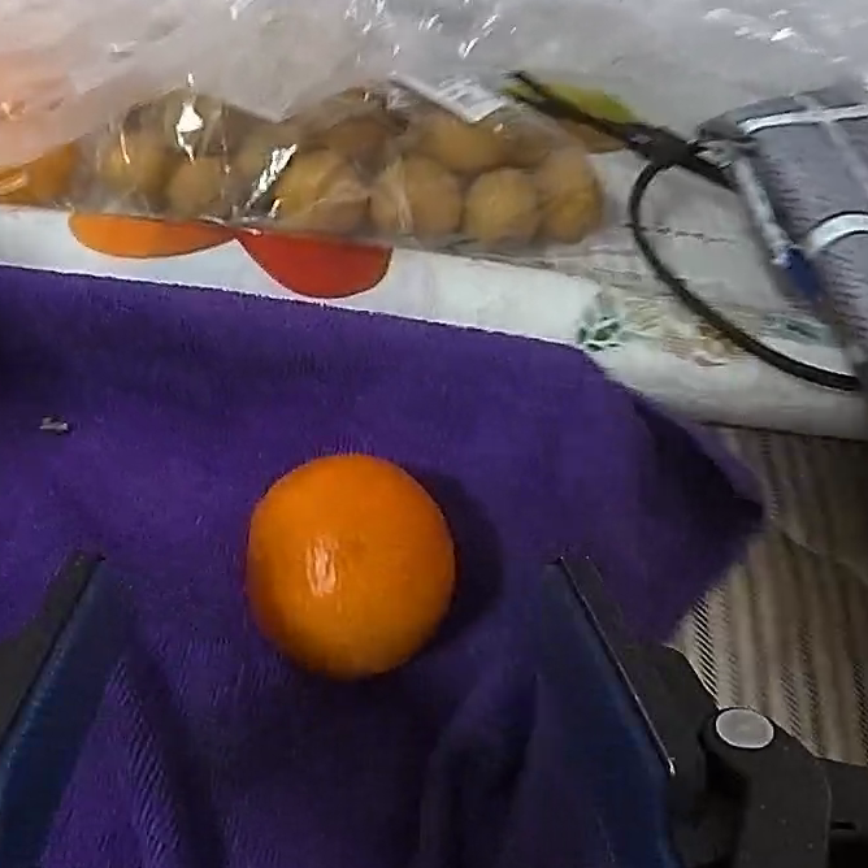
Query: Could you tell me the width of the orange?
Result: 41 mm.
Query: Of the grey checked cloth and the orange, which is a longer way from the camera?
Result: The grey checked cloth.
Query: Please estimate how far the rolled patterned sheet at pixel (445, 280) lies from the grey checked cloth at pixel (860, 247).
Result: 112 mm.
